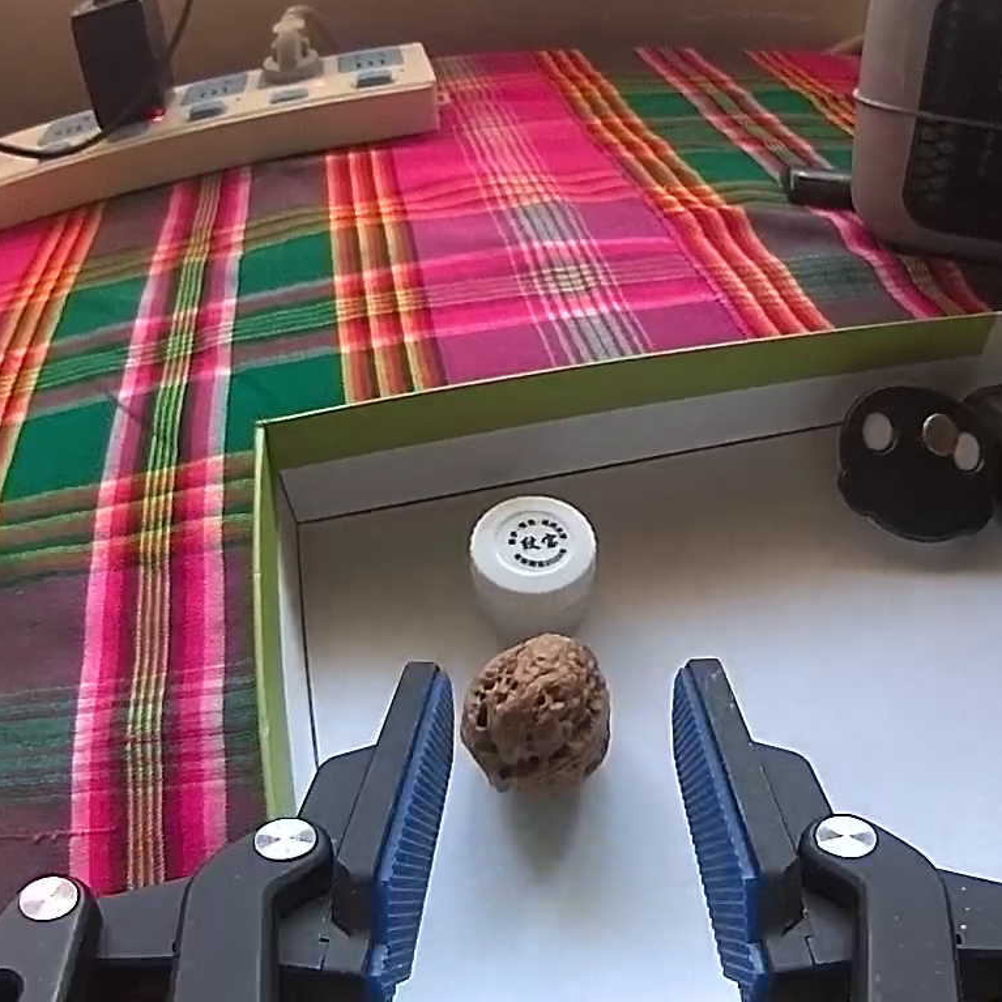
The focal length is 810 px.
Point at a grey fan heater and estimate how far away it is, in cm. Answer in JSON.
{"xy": [997, 102], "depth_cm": 23.7}
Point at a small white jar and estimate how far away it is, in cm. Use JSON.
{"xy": [534, 558], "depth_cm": 16.6}
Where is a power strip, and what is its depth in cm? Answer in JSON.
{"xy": [205, 119], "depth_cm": 32.5}
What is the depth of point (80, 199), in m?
0.321
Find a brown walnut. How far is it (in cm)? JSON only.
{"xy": [537, 725], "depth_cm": 13.3}
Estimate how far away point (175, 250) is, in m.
0.290
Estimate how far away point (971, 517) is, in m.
0.189
